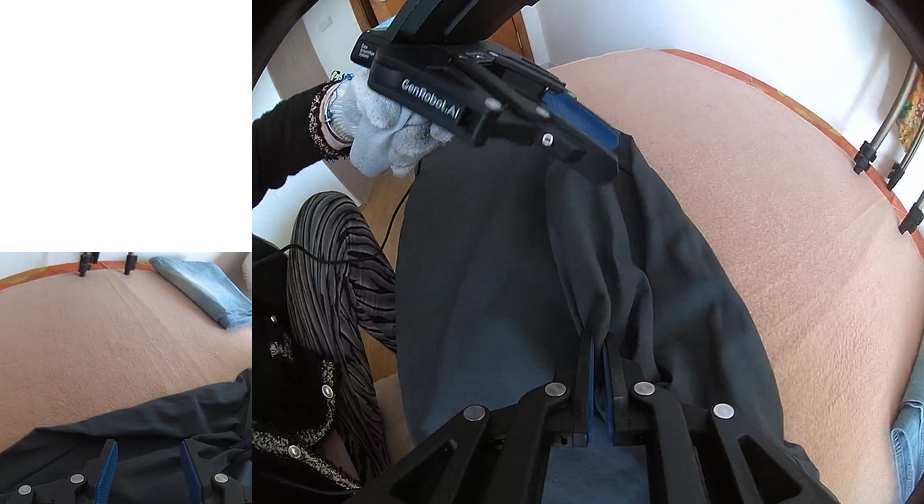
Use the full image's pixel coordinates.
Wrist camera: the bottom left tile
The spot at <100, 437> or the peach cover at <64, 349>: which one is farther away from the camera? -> The peach cover at <64, 349> is further away.
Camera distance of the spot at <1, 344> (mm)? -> Roughly 196 millimeters from the viewpoint.
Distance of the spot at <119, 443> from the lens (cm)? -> 14.9 centimeters, roughly.
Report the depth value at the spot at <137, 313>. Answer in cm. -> 28.1 centimeters from the camera.
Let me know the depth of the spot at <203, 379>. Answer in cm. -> Approximately 22.3 centimeters.
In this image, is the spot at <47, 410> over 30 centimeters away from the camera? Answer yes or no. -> no
